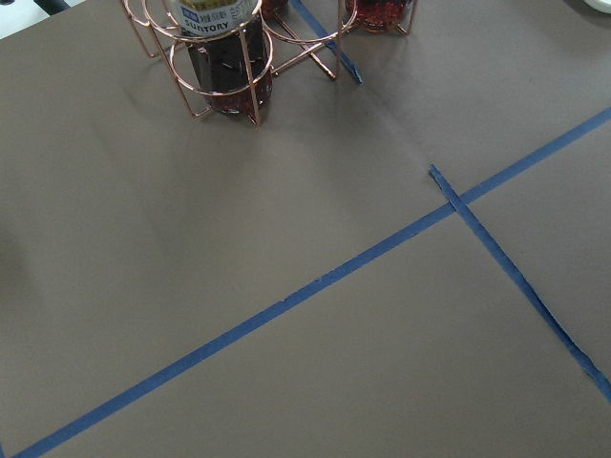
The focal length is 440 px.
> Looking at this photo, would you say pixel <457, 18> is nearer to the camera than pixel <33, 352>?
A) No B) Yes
A)
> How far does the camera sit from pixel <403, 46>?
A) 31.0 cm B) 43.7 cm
B)
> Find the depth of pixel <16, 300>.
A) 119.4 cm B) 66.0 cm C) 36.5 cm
C)
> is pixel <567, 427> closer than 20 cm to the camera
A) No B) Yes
A)
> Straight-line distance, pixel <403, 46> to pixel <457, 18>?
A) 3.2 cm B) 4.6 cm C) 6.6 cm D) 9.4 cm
C)
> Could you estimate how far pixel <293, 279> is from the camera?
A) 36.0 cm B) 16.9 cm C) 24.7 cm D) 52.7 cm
A)
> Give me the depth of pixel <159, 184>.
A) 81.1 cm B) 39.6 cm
B)
